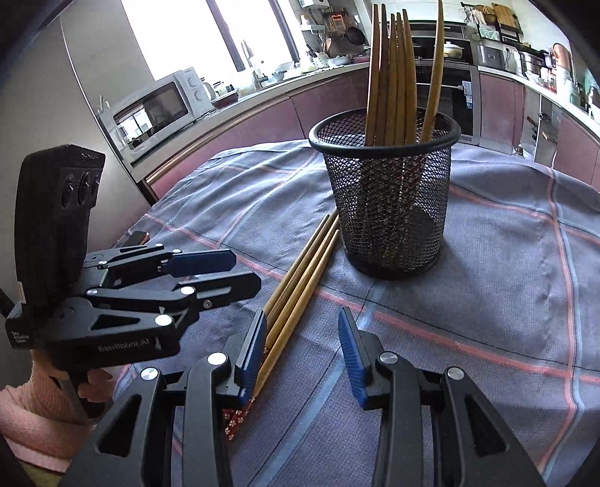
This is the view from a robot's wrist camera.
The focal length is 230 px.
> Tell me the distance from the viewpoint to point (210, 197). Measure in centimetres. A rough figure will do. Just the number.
32
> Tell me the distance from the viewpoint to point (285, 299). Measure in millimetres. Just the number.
162
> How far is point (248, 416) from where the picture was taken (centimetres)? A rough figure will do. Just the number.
12
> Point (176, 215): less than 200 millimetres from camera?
No.
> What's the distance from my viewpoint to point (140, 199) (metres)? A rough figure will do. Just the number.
0.47
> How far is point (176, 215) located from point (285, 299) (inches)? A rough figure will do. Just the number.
11
